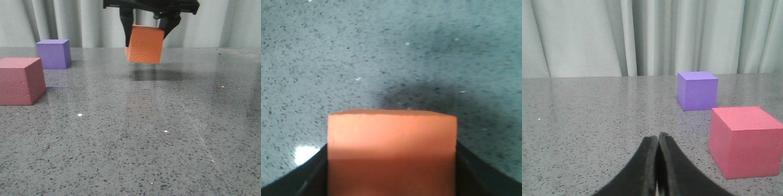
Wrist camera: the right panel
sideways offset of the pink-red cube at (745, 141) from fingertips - Right by 9.2 cm
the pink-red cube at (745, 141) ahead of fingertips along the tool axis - 10.4 cm
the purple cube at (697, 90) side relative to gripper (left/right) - Right
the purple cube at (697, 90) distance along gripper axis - 28.8 cm
